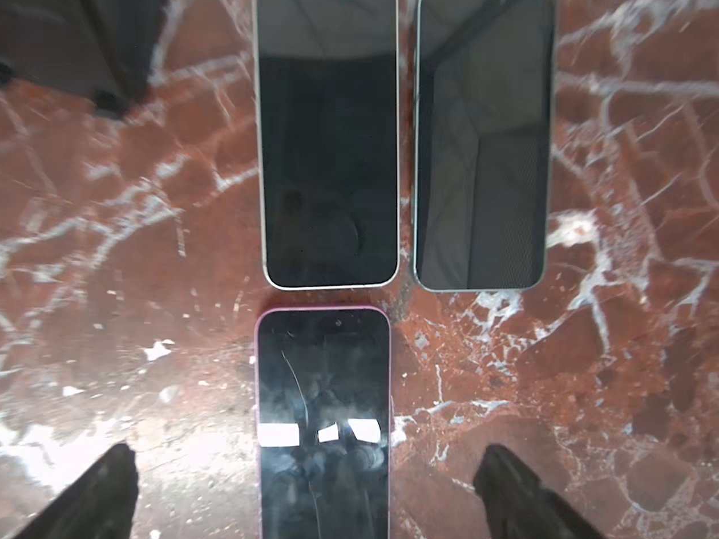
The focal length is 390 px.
What's the depth to the phone near (323, 349) (cm)? Round it. Write numbers in words.
Answer: twenty centimetres
does the gripper's pointing line pass within 3.7 centimetres of the phone near (323, 349)
Answer: no
